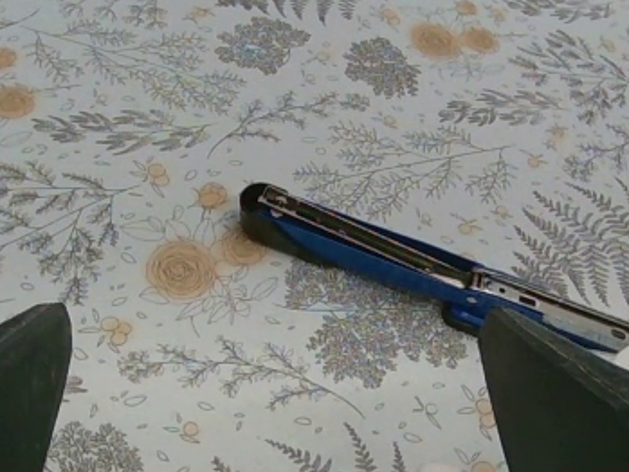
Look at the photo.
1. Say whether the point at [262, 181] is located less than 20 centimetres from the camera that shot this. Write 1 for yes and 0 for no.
0
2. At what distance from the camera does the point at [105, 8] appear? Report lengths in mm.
502 millimetres
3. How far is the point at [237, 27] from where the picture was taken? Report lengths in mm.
519 millimetres
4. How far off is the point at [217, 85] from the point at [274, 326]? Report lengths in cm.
18.3 centimetres
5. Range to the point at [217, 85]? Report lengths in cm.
48.4 centimetres
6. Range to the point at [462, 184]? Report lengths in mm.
484 millimetres
